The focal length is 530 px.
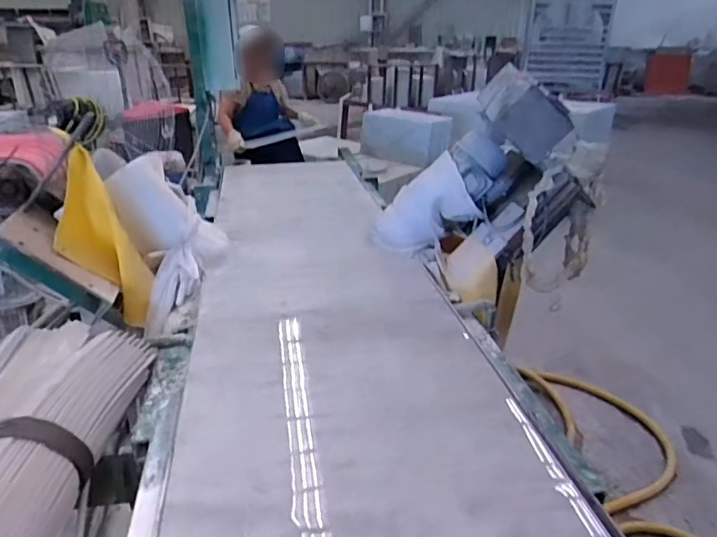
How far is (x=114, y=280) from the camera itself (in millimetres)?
1363

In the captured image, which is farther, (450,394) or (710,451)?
(710,451)

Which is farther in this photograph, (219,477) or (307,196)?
(307,196)

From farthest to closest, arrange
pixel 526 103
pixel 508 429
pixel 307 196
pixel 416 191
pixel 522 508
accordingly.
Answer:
pixel 307 196
pixel 416 191
pixel 526 103
pixel 508 429
pixel 522 508

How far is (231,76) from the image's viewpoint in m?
2.32

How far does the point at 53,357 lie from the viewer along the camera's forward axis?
1.12 meters

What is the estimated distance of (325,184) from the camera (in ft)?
7.47

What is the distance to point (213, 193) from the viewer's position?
7.324 ft

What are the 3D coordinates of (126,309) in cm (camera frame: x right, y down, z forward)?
(-62.2, 11.1, 141.8)

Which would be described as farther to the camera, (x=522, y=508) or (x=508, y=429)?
(x=508, y=429)

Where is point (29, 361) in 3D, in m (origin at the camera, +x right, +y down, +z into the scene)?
(-0.695, 0.196, 1.114)

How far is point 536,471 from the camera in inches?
32.96

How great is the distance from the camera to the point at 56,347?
1148 mm

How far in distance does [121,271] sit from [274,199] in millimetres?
887

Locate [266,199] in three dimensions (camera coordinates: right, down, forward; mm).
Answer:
(-376, -283, 2165)

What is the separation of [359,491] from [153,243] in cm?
92.1

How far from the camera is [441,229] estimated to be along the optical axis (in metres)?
1.63

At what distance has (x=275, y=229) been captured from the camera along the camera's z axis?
1.91m

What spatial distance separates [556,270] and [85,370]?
1399 millimetres

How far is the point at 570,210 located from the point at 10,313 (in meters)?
2.06

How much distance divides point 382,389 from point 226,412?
301 millimetres

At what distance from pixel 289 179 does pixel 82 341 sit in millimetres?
1323

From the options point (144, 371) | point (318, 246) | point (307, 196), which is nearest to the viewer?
point (144, 371)
